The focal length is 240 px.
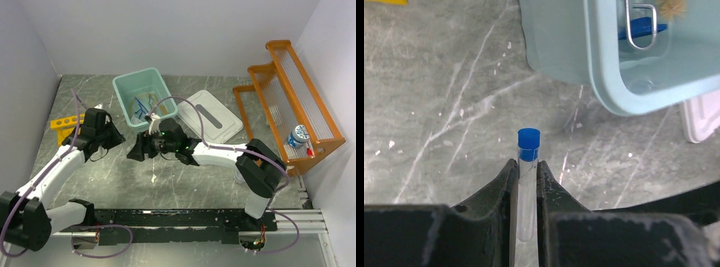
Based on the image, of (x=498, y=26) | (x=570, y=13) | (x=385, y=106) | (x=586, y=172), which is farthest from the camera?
(x=586, y=172)

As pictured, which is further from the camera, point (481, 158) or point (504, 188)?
point (481, 158)

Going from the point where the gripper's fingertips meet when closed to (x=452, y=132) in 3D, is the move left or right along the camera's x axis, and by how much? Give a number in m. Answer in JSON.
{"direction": "left", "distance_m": 0.080}

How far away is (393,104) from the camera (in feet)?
0.674

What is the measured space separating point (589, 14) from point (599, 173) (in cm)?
25.8

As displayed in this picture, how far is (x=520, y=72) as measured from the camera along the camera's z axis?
25.3 cm

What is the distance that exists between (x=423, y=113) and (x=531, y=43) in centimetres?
11.9

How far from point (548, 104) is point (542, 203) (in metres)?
0.205

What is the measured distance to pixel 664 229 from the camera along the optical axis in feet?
0.107

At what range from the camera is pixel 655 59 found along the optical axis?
0.911 ft

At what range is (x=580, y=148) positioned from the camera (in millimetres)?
315

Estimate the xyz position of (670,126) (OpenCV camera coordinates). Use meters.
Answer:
(0.212, -0.011, 0.395)

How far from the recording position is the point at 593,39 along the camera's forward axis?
0.121m

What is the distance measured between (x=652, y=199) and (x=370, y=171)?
1.341ft

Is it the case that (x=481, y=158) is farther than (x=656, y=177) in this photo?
No

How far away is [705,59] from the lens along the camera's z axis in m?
0.234

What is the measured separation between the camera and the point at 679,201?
17.0 centimetres

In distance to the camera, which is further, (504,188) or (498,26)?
(498,26)

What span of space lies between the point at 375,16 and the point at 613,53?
0.614 ft

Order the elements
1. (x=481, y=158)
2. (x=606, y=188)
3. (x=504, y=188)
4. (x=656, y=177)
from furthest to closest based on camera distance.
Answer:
(x=656, y=177), (x=606, y=188), (x=481, y=158), (x=504, y=188)

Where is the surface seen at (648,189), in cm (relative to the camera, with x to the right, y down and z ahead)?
(18.1, 9.4, 40.4)

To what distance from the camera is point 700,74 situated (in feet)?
0.583

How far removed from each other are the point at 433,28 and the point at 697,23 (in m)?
0.269

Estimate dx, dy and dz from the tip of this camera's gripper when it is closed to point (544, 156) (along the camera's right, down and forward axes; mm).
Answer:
(11, 10, 142)

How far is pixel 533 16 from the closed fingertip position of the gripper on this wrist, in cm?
12.8

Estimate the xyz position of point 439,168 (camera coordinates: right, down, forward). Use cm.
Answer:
(-10.2, 3.5, 23.6)

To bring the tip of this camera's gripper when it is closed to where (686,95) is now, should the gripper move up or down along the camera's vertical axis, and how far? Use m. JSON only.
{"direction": "up", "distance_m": 0.044}
